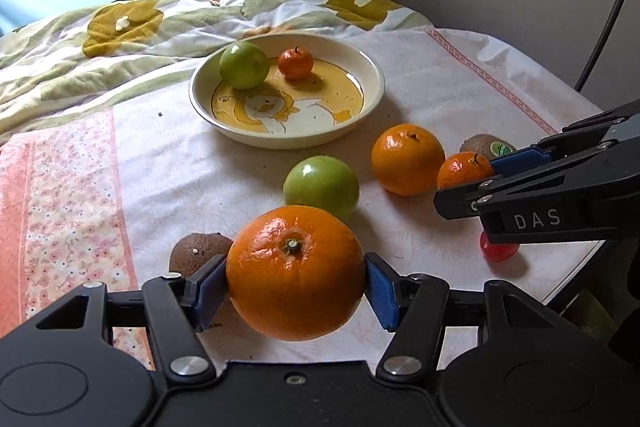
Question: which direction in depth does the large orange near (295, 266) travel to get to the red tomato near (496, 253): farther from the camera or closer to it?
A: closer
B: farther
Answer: B

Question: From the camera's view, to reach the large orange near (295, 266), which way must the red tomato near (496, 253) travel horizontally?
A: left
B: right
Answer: A

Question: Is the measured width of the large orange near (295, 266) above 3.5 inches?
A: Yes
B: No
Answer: B

